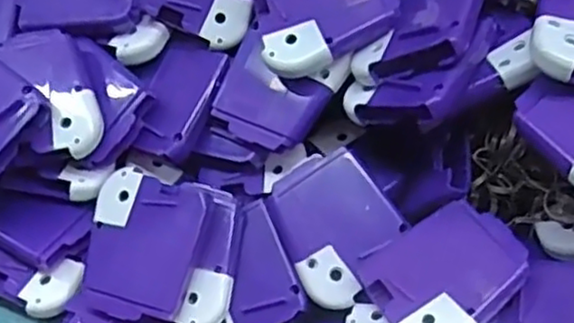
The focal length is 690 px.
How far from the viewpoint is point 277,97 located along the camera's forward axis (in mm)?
311

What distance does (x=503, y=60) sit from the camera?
284 mm

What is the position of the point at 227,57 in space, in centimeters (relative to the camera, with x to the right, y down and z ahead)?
(-2.8, -4.8, 32.5)

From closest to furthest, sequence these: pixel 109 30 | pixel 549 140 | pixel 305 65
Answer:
pixel 549 140 < pixel 305 65 < pixel 109 30

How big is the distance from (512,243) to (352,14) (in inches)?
4.59

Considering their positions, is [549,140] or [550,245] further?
[550,245]

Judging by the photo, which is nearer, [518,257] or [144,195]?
[518,257]

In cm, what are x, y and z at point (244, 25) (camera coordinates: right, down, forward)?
(-2.0, -6.3, 32.6)

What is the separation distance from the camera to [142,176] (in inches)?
12.20

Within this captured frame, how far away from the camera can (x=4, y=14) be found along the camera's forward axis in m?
0.34

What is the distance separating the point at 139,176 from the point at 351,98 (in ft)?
0.33

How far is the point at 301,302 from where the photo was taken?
29.9 cm

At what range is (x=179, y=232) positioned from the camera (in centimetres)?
29.4

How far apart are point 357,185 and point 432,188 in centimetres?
3.3

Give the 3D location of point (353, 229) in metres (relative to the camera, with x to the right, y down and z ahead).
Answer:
(0.029, 0.030, 0.302)

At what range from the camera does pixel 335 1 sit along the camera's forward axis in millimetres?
299

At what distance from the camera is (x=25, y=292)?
0.31 metres

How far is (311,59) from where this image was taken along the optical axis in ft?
0.97

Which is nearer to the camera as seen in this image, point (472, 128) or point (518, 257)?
point (518, 257)

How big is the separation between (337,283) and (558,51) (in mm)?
130

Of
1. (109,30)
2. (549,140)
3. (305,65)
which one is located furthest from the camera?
(109,30)

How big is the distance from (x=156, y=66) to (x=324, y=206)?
0.11 metres

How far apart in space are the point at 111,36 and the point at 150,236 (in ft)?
0.33
